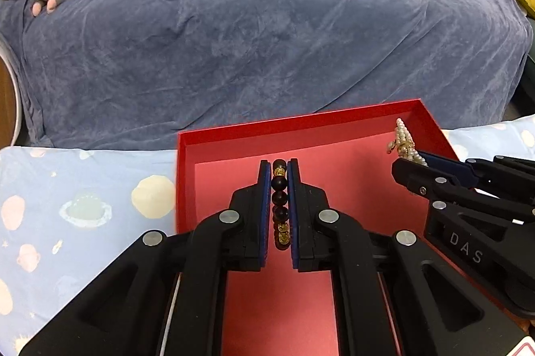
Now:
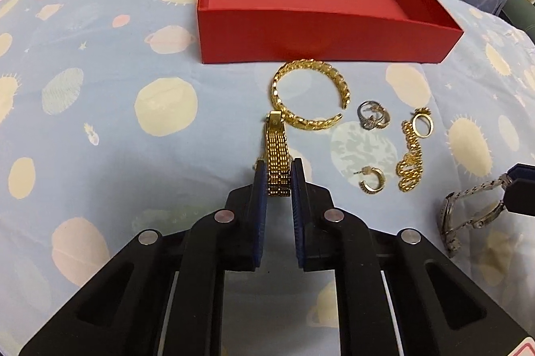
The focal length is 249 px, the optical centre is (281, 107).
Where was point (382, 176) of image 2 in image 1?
out of view
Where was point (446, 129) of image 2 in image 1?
out of view
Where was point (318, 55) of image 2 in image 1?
out of view
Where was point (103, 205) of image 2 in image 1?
out of view
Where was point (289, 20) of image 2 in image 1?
out of view
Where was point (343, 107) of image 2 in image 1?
out of view
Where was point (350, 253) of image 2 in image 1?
on the gripper
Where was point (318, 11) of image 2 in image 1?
out of view
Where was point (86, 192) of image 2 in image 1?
out of view
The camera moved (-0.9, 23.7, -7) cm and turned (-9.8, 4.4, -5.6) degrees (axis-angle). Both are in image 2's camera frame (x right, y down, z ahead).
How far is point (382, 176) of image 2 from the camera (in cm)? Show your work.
Match in image 1: out of view, so can't triangulate
Depth by eye ~ 14.9 cm
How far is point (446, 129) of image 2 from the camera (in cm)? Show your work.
Match in image 1: out of view, so can't triangulate
Depth by eye ~ 18.3 cm
